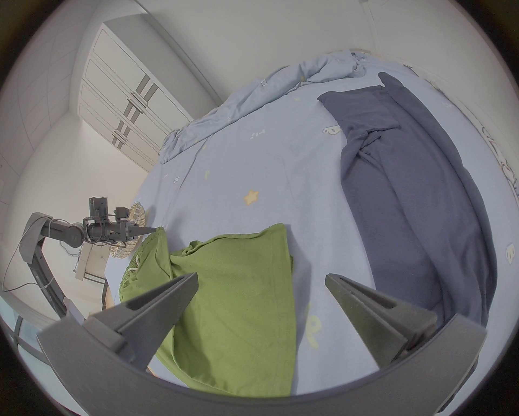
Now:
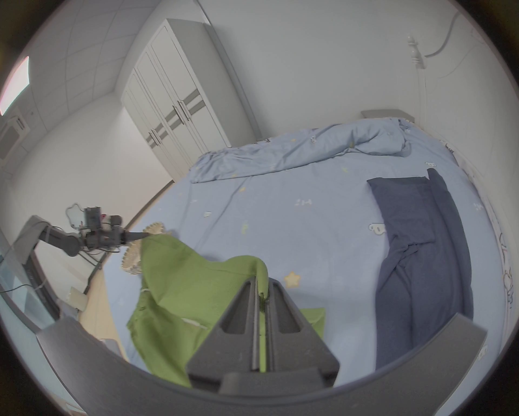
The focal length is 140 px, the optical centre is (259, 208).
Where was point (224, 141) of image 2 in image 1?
[186, 118]
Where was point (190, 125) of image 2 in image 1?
[148, 112]
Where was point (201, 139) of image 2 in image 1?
[163, 122]
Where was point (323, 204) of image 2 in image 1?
[276, 129]
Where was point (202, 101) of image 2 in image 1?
[154, 84]
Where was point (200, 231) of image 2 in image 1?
[171, 195]
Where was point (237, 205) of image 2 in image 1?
[200, 160]
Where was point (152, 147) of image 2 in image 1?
[120, 148]
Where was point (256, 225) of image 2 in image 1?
[216, 167]
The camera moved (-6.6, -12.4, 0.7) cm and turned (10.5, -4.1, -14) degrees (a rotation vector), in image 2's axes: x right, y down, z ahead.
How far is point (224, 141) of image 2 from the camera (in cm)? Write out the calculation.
In image 1: (186, 118)
Lens distortion: too large to triangulate
Depth ≈ 127.6 cm
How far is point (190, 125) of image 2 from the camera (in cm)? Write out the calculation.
In image 1: (148, 112)
Lens distortion: too large to triangulate
Depth ≈ 125.7 cm
